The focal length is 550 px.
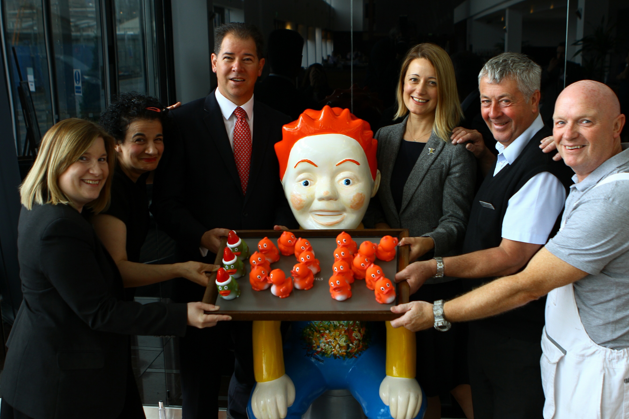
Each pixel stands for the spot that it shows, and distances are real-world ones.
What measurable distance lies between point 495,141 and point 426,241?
85 centimetres

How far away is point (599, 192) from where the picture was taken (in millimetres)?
1731

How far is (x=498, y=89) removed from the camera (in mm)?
2233

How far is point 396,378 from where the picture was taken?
216 centimetres

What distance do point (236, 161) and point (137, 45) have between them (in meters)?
1.18

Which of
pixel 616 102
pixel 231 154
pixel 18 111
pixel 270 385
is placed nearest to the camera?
pixel 616 102

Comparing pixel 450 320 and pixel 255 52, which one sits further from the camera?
pixel 255 52

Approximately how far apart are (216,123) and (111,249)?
30.8 inches

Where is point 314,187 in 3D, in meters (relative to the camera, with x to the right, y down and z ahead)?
(0.00, -0.09, 2.29)

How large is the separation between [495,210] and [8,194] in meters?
2.87

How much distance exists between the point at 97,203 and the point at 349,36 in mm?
1787

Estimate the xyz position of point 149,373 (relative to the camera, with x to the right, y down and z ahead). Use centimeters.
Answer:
(-109, 108, 365)

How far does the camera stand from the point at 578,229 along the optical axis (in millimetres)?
1734

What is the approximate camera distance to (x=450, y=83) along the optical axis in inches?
101

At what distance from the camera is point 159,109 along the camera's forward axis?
2.53m

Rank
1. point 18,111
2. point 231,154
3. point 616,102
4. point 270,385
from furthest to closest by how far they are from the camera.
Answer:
point 18,111 > point 231,154 > point 270,385 > point 616,102

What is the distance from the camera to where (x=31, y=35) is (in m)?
3.29

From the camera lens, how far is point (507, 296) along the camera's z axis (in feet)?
6.36

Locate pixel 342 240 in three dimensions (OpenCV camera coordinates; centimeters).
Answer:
(11, 12, 209)

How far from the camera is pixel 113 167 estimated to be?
2095 mm

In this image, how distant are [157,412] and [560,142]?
2.93 m

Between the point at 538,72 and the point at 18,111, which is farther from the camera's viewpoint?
the point at 18,111

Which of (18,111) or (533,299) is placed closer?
(533,299)
